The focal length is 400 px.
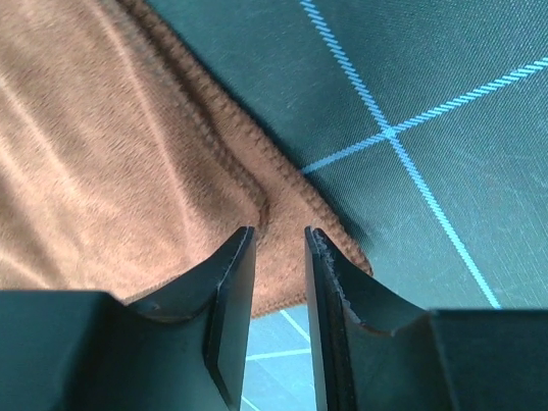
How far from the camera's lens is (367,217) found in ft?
0.52

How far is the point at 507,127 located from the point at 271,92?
0.08m

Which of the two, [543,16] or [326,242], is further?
[326,242]

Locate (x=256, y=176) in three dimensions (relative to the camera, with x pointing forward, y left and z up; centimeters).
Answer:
(16.0, 0.7, 1.2)

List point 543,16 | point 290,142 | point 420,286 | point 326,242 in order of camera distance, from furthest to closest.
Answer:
point 420,286, point 290,142, point 326,242, point 543,16

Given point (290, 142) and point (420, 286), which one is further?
point (420, 286)

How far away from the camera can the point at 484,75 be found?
11.1 cm

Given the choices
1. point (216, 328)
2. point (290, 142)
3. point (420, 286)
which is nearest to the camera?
point (216, 328)

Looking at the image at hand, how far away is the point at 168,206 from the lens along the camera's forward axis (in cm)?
18.3

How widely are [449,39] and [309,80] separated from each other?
4.4 cm

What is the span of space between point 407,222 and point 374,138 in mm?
40

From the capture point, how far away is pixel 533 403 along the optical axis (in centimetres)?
3.0

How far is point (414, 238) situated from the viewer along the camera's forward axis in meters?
0.16

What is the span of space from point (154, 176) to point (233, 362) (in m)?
0.10

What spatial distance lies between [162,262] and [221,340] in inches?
5.77

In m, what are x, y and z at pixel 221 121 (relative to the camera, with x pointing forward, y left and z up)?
(0.148, 0.019, 0.031)

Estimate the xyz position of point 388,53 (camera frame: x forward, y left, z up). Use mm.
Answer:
(116, -34, 45)

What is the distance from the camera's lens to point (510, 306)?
0.546 feet

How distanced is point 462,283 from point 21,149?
21.0cm

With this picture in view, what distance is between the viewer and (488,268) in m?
0.16

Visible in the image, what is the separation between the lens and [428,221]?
0.496 ft

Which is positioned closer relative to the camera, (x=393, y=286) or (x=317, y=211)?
(x=317, y=211)

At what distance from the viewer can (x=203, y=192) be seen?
16.6 cm
